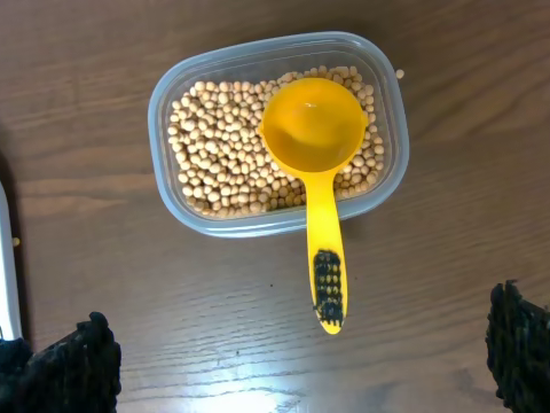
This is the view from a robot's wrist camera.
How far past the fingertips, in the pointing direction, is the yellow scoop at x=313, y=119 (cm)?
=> Around 18 cm forward.
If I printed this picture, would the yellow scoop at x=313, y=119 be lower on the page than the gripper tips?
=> No.
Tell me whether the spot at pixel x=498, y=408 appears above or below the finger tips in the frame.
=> In the frame, the spot at pixel x=498, y=408 is below the finger tips.
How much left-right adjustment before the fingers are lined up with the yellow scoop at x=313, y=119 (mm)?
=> Roughly 16 mm to the right for the yellow scoop at x=313, y=119.
